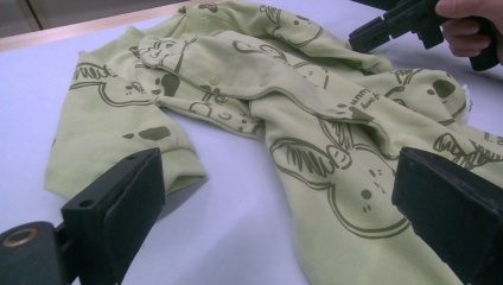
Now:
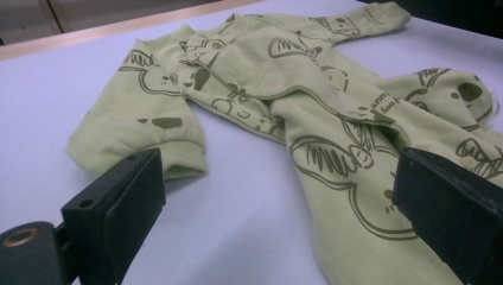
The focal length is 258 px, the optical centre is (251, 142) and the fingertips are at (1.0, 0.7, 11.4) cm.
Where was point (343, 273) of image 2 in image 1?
[322, 272]
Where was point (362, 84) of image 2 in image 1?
[342, 81]
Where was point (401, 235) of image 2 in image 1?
[378, 234]
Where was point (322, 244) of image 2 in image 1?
[302, 242]
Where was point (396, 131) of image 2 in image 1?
[375, 128]
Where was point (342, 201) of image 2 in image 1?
[321, 200]
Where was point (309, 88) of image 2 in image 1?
[285, 89]
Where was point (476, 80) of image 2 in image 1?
[448, 77]
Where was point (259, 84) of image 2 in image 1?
[233, 82]
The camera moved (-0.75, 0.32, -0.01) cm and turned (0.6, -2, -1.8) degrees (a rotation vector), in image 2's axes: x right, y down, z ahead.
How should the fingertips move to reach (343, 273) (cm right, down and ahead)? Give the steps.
In image 1: (322, 272)
Lens distortion: small
Corrected for the turn = (322, 272) rotated by (-0.6, 2, 1.8) degrees = (328, 279)
Disparity in x = 328 - 343 = -15 px
Pixels from centre = 328 - 251 = 77 px
Depth = (focal length * move right - pixels from centre * move ahead) / disparity = (258 * (-0.75) - 77 * (-0.01)) / (-15) = (-193.5 - (-0.77)) / (-15) = -192.73 / (-15) = 12.8 cm
Right of the camera = (x - centre x) * depth / focal length = (343 - 251) * 12.8 / 258 = 4.6 cm
Down from the camera = (y - centre y) * depth / focal length = (273 - 142) * 12.8 / 258 = 6.5 cm
From the fingertips = (right, down, depth) - fingertips = (4.6, 6.5, 12.8) - (1.0, 0.7, 11.4) = (3.6, 5.8, 1.4) cm
Would closing now pinch that exact spot? no
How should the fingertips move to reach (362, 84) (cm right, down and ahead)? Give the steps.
In image 1: (342, 81)
Lens distortion: small
Corrected for the turn = (342, 81) rotated by (-0.6, 2, 1.8) degrees = (354, 86)
Disparity in x = 354 - 362 = -8 px, too small to triangulate
Depth: about 22.4 cm
Right of the camera = (x - centre x) * depth / focal length = (362 - 251) * 22.4 / 258 = 9.6 cm
Down from the camera = (y - centre y) * depth / focal length = (84 - 142) * 22.4 / 258 = -5.0 cm
From the fingertips = (right, down, depth) - fingertips = (9.6, -5.0, 22.4) - (1.0, 0.7, 11.4) = (8.6, -5.7, 11.0) cm
Would closing now pinch that exact spot? no
